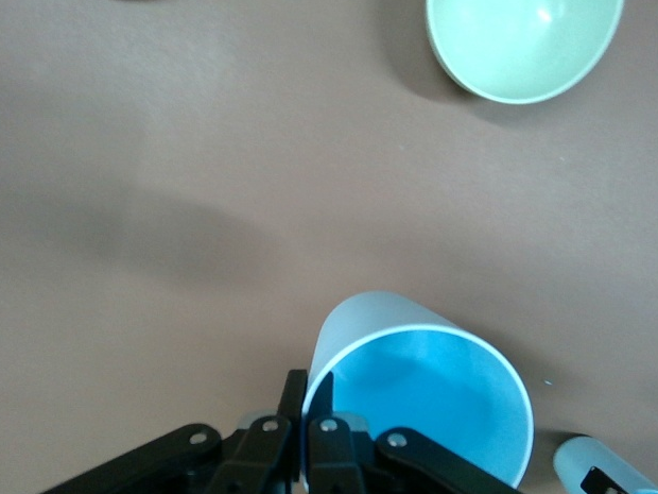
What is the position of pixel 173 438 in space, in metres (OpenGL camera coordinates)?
(-0.042, -0.052, -0.110)

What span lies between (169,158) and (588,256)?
0.39 metres

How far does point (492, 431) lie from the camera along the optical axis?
0.516 feet

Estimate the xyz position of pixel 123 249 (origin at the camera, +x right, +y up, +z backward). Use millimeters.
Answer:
(-178, -2, -359)

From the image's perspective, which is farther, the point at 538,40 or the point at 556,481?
the point at 556,481

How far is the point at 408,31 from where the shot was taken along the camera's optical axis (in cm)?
32.7

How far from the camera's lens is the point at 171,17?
0.32 meters

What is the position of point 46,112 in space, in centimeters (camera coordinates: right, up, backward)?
(-22.5, 10.7, -33.0)

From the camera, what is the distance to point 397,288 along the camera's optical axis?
378 mm

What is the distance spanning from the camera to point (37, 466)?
40.7 cm

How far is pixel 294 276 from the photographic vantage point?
0.37 metres

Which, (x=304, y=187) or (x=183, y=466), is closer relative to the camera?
(x=183, y=466)

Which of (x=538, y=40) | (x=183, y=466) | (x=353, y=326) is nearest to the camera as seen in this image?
(x=183, y=466)

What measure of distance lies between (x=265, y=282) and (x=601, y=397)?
1.199 ft

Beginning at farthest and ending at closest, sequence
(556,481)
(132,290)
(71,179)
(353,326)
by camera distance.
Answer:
(556,481)
(132,290)
(71,179)
(353,326)

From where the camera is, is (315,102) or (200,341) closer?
(315,102)

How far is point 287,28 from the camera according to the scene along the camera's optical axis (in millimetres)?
323

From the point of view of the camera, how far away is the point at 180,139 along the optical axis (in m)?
0.34

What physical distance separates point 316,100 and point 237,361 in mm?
246

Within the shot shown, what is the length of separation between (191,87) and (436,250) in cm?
24.8

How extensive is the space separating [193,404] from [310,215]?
218 mm

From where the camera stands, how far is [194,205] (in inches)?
13.88

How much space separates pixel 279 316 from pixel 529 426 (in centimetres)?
26.6
